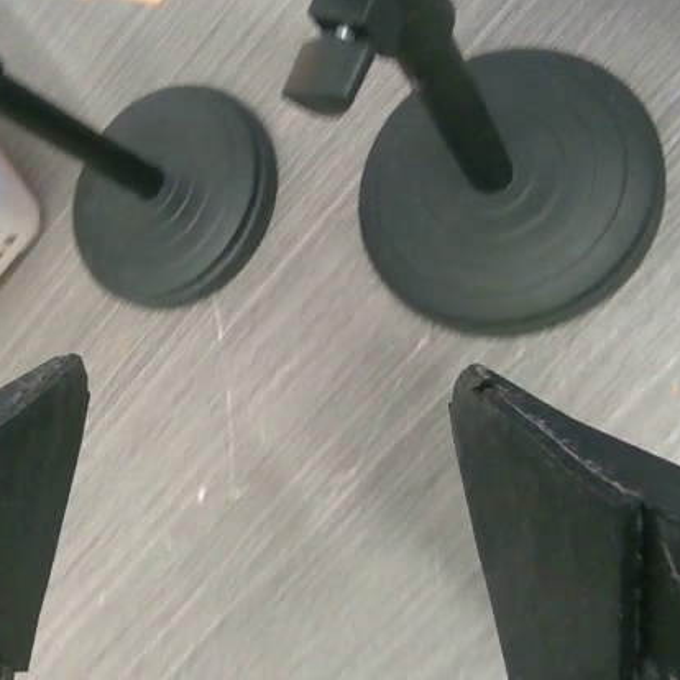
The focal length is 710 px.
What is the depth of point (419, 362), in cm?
27.5
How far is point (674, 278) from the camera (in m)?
0.240
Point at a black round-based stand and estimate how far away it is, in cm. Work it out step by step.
Location: (500, 260)
Opposite edges: (380, 273), (646, 115)
Apparent size = sqrt((646 - 380)**2 + (273 - 115)**2) = 309 px
Physical size ~ 10.8 cm
Depth = focal length * physical size / apparent size = 710 * 10.8 / 309 = 24.8 cm
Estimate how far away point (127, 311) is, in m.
0.349
